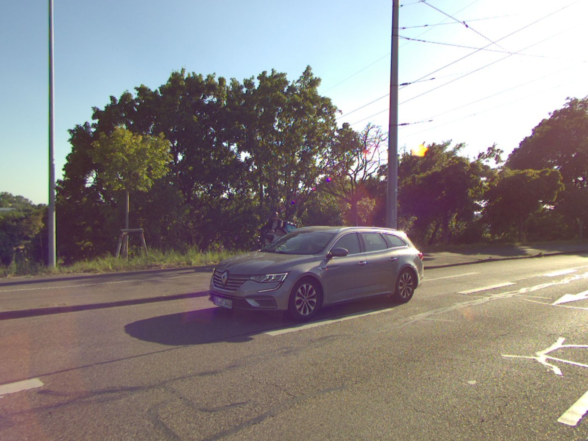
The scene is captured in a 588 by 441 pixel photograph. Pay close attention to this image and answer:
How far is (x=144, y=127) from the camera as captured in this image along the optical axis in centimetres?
1867

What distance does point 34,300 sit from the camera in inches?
275

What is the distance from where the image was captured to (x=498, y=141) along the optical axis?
31.2 m

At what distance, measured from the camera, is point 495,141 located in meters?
31.2

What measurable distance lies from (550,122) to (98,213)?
57.3m

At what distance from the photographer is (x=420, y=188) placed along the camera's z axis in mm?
25642

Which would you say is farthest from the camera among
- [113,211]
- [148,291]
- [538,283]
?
[113,211]

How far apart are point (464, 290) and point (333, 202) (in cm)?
1664

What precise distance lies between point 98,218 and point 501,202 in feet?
85.7

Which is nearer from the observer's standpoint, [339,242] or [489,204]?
[339,242]

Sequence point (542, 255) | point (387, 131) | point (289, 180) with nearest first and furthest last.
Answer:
point (387, 131), point (289, 180), point (542, 255)

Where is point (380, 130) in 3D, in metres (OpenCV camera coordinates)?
(3.54, -3.59, 18.56)

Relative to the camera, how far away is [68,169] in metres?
18.8

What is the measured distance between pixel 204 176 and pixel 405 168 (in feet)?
70.0

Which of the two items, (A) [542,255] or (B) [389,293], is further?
(A) [542,255]

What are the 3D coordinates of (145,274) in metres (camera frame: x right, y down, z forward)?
(-3.60, 1.26, 10.27)

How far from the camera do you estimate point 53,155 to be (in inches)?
390

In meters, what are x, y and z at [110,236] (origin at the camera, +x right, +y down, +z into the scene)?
(-7.56, 0.65, 17.35)

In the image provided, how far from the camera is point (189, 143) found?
19.8 metres

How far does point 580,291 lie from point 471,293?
9.51 feet

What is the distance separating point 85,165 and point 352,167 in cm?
1210

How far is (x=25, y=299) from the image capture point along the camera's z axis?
705 cm

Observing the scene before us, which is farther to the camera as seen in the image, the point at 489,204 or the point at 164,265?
the point at 489,204
